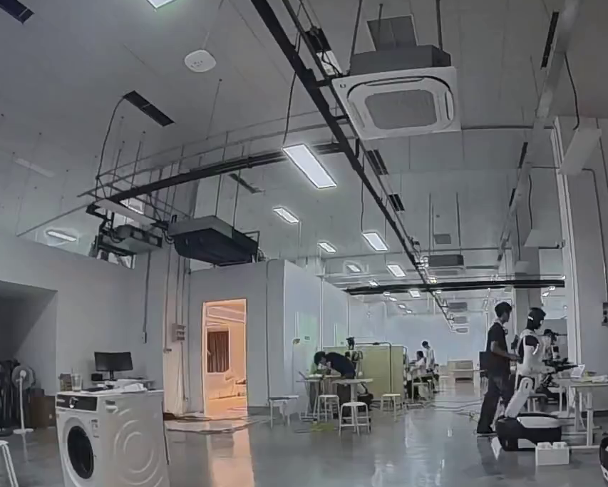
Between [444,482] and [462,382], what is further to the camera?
[462,382]

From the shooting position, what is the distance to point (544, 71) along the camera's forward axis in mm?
4972

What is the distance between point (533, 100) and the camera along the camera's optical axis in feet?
18.371

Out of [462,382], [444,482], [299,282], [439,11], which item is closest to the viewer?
[444,482]

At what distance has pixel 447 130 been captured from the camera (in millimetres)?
3756

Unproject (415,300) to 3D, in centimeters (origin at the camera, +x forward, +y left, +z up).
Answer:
(746.9, -212.2, -107.0)

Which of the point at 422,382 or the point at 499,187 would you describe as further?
the point at 499,187

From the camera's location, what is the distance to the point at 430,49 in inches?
123.81

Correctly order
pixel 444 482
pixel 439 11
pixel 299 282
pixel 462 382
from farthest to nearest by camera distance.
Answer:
pixel 299 282
pixel 462 382
pixel 439 11
pixel 444 482

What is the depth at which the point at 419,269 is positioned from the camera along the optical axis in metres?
7.613

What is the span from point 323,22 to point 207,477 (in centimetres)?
533.8

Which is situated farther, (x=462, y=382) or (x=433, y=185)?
(x=433, y=185)

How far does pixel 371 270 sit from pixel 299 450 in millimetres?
4378

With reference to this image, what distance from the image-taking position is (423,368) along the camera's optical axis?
673.3cm

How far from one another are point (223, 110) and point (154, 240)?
2789mm

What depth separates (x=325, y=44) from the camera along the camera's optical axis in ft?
17.407

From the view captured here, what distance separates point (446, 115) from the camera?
3.557m

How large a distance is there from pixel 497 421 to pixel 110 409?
3.583m

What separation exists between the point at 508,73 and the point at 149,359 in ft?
25.583

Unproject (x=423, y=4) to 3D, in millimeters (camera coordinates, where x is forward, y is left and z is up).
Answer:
(4454, -1177, 3039)

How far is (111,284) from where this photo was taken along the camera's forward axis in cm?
753.9

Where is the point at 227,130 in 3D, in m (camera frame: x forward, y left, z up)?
(7.199, 1.431, 2.024)

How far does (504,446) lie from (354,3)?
17.905 feet
